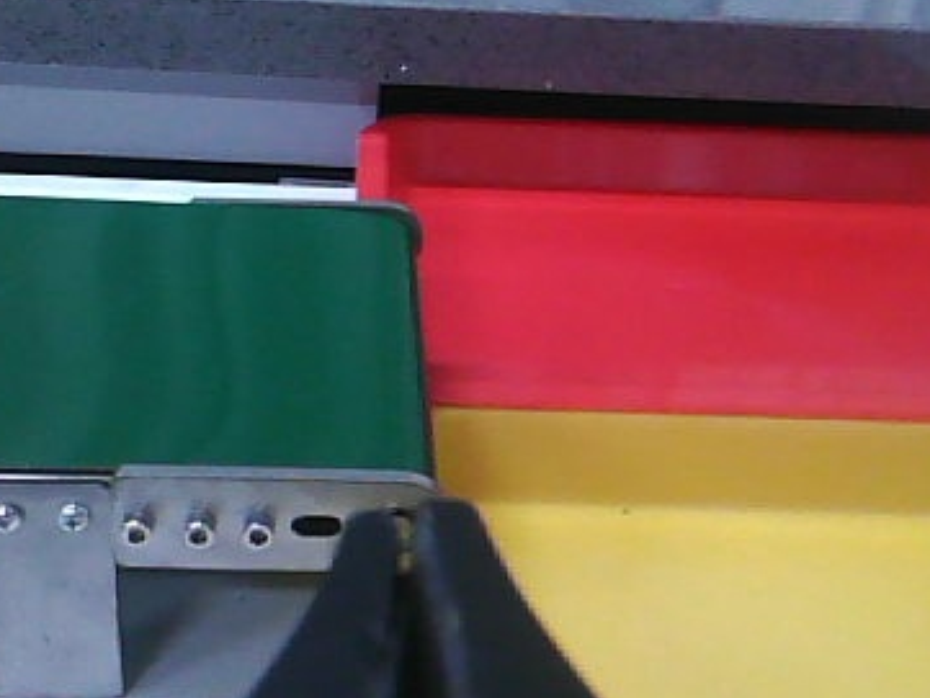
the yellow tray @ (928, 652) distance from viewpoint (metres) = 0.358
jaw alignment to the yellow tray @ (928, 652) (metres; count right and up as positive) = 0.141, -0.157
